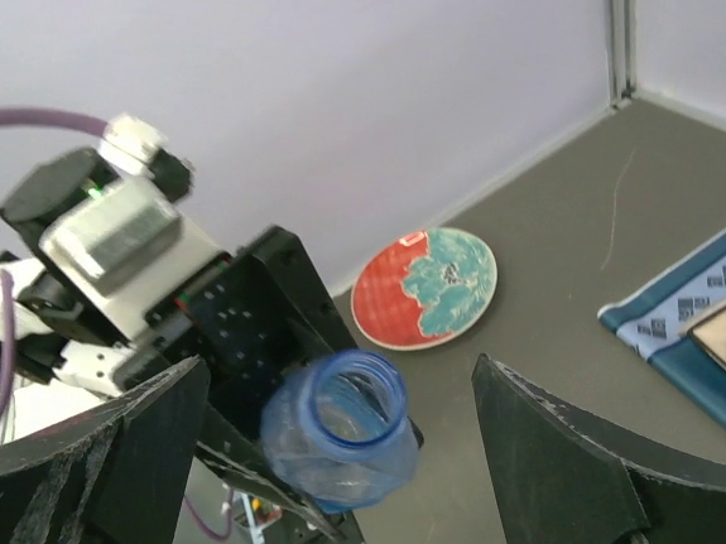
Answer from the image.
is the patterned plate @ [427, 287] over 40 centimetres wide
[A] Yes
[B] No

B

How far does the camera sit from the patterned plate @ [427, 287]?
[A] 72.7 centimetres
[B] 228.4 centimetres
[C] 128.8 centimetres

A

